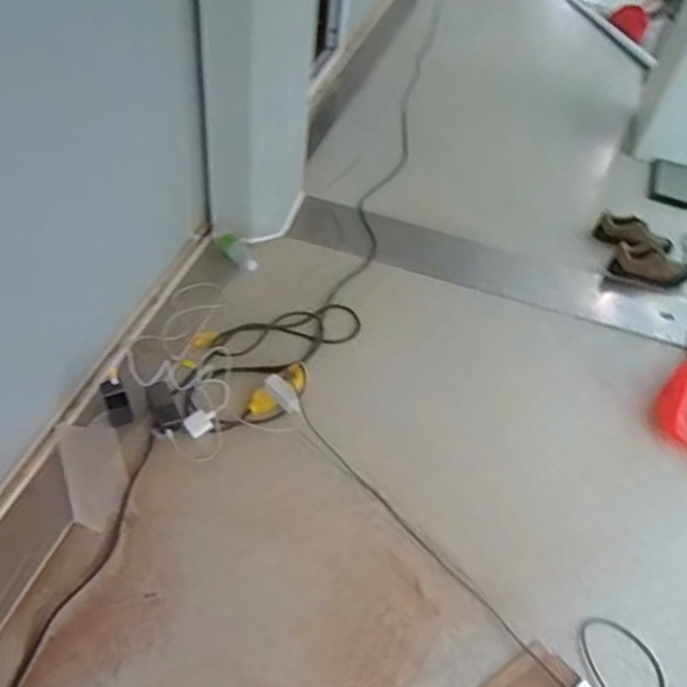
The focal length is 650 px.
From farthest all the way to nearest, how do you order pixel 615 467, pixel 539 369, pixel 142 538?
pixel 539 369 > pixel 615 467 > pixel 142 538

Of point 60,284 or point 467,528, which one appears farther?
point 60,284

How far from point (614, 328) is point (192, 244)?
132.7 cm

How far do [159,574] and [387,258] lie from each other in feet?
3.96

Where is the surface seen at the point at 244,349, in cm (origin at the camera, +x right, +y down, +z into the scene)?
(-27.3, 1.6, 180.7)

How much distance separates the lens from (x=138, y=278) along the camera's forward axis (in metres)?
2.29

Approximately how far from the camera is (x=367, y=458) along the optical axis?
5.362 ft

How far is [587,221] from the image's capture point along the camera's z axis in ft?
7.39

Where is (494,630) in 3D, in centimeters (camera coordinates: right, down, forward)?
(31.7, 60.4, 137.4)

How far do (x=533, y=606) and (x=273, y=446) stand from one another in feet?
2.27

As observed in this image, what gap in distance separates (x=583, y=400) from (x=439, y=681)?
2.847 ft

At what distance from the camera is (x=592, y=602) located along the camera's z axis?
143.1 cm

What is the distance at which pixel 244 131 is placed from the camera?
6.403 feet

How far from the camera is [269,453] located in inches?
62.97

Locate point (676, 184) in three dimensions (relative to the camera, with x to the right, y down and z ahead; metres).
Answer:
(1.236, -0.590, 2.428)

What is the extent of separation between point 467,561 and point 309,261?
1.04m

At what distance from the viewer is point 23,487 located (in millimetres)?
1457

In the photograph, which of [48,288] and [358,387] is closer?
[358,387]

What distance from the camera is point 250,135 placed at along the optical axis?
1.97 m

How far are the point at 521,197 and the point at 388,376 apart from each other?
3.151 feet

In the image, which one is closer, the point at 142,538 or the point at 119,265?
the point at 142,538

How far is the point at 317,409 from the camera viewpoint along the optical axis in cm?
168.4

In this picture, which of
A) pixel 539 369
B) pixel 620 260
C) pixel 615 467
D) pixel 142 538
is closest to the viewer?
pixel 142 538
